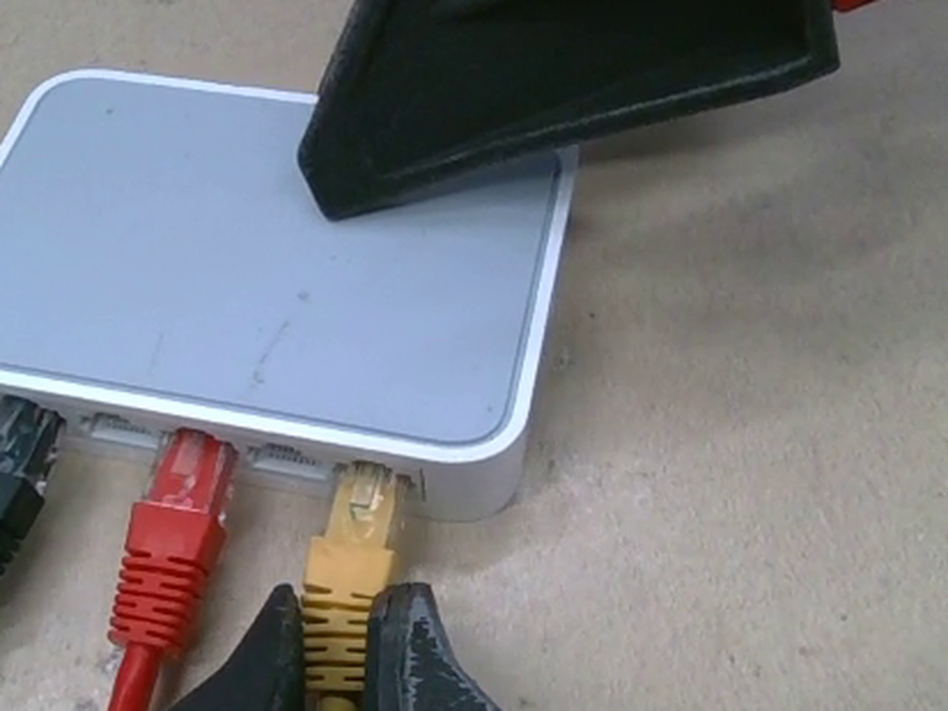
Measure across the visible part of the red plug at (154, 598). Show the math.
Physical size ≈ 1.2 cm
Endpoints: (118, 591), (199, 607)
Size in pixels = √((199 - 118)² + (607 - 591)²) = 83 px
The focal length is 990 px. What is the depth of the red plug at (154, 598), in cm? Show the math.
Depth = focal length · physical size / size in pixels = 990 · 1.2 / 83 = 14.3 cm
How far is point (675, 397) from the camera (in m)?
0.172
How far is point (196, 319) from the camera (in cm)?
15.3
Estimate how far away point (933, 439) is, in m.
0.165
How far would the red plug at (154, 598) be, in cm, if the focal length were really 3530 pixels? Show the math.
Depth = focal length · physical size / size in pixels = 3530 · 1.2 / 83 = 51.0 cm
